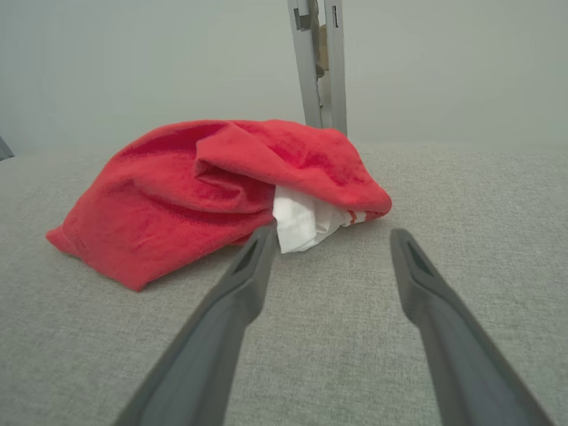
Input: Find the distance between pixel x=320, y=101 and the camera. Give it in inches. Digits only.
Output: 25.7
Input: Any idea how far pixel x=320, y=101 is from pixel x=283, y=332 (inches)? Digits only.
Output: 23.0
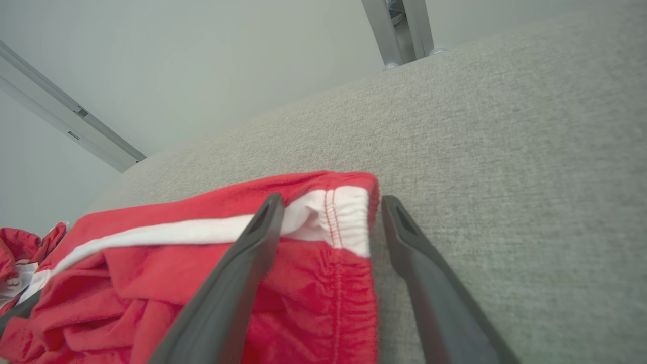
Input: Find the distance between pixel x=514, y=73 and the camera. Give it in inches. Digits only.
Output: 5.5
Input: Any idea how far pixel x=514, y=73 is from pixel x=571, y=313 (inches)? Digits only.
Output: 5.1
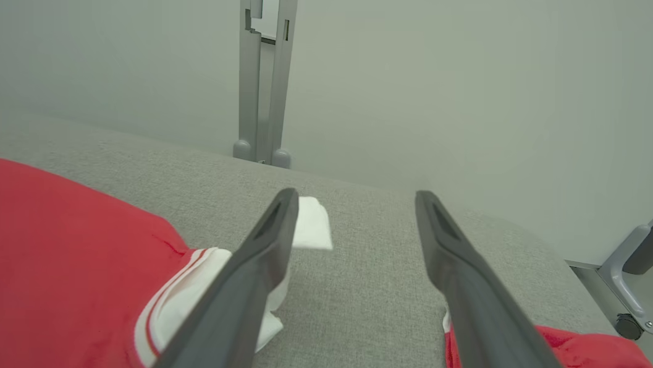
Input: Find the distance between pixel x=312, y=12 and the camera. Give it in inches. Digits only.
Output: 21.1
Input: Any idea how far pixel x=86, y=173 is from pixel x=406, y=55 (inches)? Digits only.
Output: 20.3
